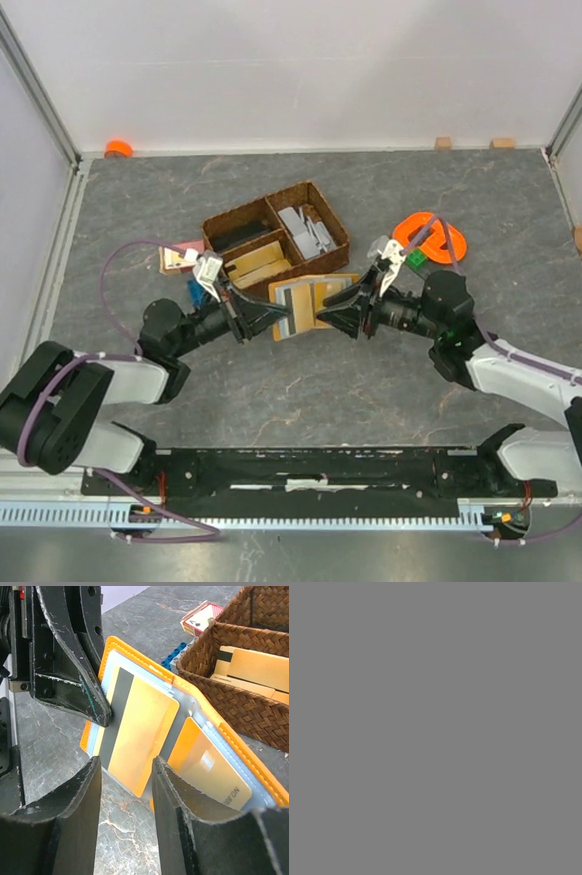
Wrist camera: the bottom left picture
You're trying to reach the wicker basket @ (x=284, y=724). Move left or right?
right
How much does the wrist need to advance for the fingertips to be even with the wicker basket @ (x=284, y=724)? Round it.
8 cm
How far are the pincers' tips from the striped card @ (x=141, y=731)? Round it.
3 cm
